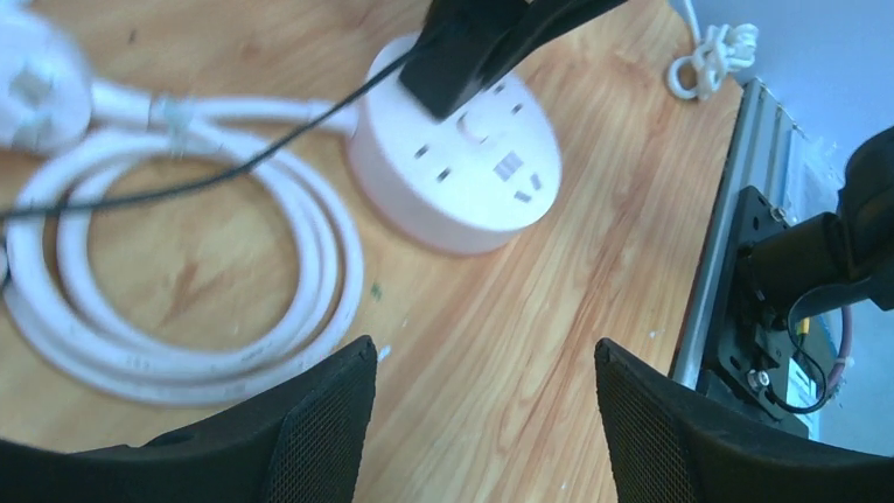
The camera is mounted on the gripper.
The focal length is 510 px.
To end up at the plug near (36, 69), does the white adapter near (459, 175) have to move farther from the camera or closer to it?
[A] farther
[B] closer
[B] closer
Which direction, right or left, would a robot push the white adapter to get it to the plug?
[A] right
[B] left
[B] left
I need the image direction: is the plug up or down from the white adapter in this shot?
[A] up
[B] down
[A] up
